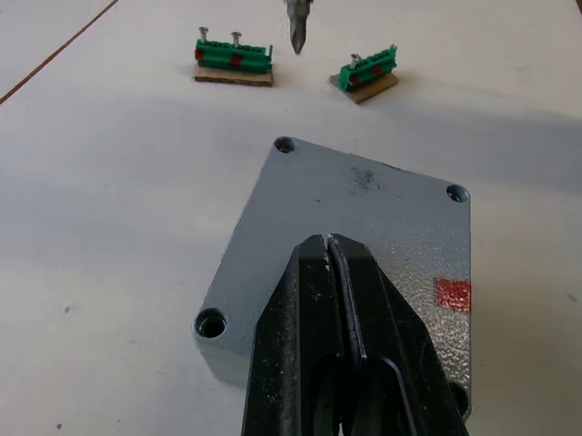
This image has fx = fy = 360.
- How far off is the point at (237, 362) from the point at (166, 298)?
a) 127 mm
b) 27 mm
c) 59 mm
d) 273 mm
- c
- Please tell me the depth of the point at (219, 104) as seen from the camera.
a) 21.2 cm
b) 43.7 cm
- a
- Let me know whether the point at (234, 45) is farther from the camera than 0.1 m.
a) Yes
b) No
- a
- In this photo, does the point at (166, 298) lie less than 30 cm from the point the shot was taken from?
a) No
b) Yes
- b
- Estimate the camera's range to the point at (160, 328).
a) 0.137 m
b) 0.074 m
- a
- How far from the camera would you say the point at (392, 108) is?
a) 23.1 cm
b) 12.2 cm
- a
